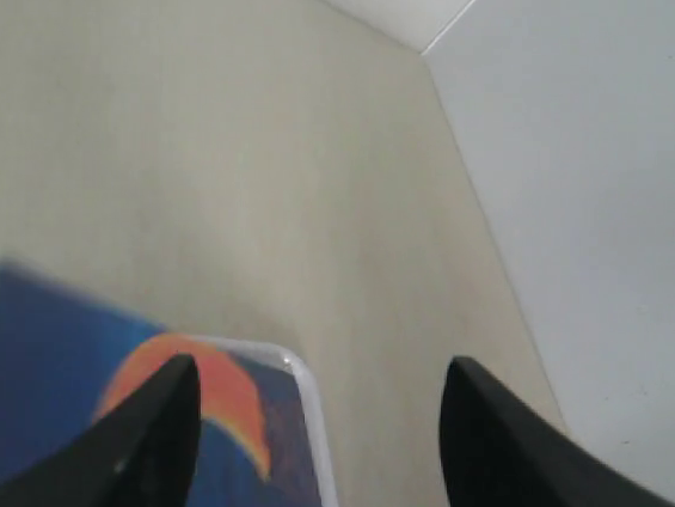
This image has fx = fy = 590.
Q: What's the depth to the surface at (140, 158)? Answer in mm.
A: Close to 405 millimeters.
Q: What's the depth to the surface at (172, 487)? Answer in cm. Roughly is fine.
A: Its depth is about 10 centimeters.
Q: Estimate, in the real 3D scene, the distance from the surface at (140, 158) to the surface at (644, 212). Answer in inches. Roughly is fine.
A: Just about 16 inches.
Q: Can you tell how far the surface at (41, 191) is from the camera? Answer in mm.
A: About 345 millimeters.
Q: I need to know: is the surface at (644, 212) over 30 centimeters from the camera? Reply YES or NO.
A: YES.
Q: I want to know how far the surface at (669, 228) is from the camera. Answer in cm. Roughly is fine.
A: About 50 centimeters.
